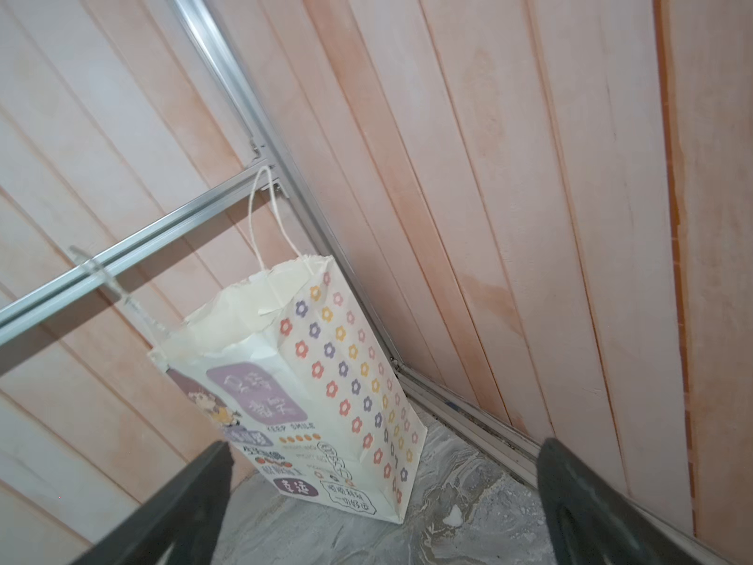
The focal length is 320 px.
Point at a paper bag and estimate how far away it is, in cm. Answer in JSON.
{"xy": [324, 391], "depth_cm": 28.4}
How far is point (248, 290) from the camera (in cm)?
42.3
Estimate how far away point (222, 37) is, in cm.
40.5
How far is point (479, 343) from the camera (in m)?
0.368
